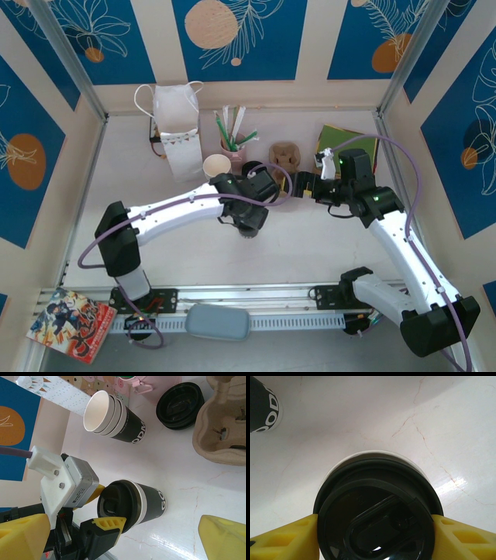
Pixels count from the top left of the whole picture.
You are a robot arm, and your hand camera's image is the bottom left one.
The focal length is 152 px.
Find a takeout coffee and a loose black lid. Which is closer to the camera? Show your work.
Takeout coffee: pixel (150, 500), depth: about 26.0 cm
Loose black lid: pixel (180, 405), depth: about 30.9 cm
Compare the depths: 26.0 < 30.9
Closer to the camera: takeout coffee
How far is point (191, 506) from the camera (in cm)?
28.7
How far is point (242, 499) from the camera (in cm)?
23.5
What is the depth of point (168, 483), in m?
0.328
